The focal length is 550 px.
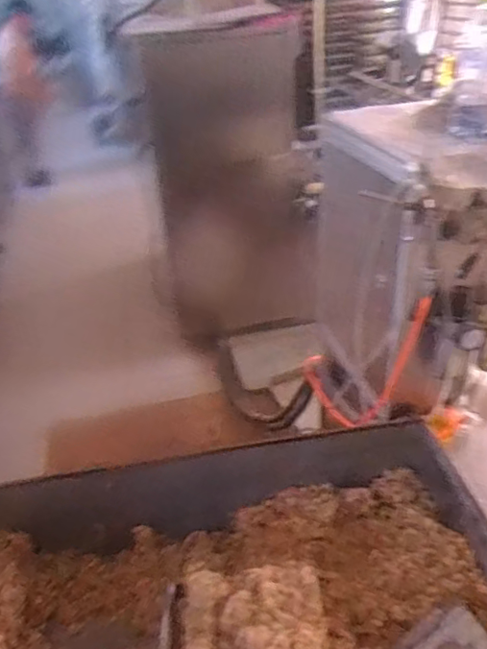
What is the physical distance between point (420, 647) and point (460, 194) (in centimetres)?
69.9

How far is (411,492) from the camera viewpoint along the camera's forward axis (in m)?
0.958

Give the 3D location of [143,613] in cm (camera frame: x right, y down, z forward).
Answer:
(-16.5, 47.5, 90.3)

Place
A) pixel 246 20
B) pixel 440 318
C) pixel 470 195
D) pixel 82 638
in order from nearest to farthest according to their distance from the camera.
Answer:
pixel 82 638
pixel 470 195
pixel 440 318
pixel 246 20

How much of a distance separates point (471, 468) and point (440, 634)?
483 millimetres

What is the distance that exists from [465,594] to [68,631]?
1.989ft

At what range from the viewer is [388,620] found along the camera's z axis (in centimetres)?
78.8

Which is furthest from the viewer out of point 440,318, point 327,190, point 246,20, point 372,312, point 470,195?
point 246,20

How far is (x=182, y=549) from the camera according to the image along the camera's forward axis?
96.2cm

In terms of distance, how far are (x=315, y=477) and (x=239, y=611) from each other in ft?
1.295

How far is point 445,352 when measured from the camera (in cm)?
111.8

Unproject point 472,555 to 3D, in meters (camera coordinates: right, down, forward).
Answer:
(0.333, 0.337, 0.822)

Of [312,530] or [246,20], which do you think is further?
[246,20]

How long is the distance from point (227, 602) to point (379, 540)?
0.304 meters

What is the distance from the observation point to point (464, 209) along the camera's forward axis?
0.982 metres

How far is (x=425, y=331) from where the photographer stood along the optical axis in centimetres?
110.1

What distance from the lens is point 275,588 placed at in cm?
73.7

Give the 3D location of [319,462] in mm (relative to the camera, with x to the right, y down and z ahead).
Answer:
(145, 265, 1070)

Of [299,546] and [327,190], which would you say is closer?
[299,546]

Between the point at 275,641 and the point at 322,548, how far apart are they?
254 mm

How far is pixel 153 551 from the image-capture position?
0.960 m

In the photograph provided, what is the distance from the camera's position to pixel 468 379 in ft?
4.204

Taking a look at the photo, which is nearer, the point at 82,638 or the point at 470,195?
the point at 82,638
